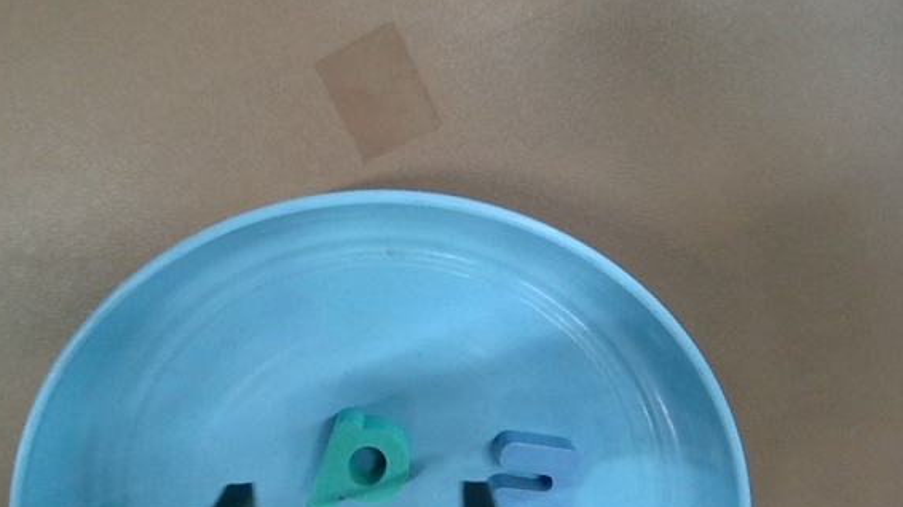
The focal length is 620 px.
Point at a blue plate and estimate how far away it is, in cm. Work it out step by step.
Position in the image: (201, 321)
Endpoints: (27, 423), (734, 423)
Size in pixels = 734 - 27 = 707 px
Real size ≈ 18.0 cm
Depth = focal length × real size / size in pixels = 620 × 18.0 / 707 = 15.8 cm
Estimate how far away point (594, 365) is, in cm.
17.2
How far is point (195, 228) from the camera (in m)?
0.171
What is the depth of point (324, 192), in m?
0.169
